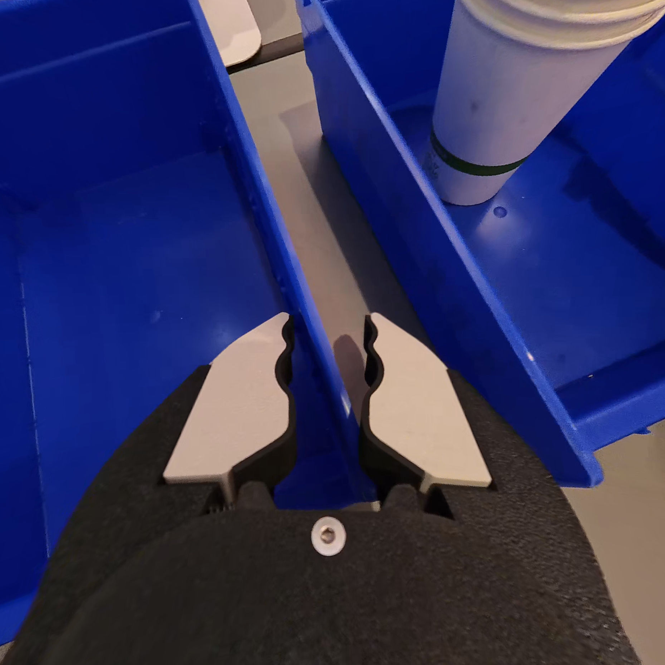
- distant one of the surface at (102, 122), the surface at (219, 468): The surface at (102, 122).
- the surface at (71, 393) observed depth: 0.195 m.
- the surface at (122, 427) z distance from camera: 0.189 m.
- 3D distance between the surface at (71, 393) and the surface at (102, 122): 0.191 m.
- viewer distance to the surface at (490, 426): 0.075 m.
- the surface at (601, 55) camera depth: 0.120 m.
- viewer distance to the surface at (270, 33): 0.282 m.
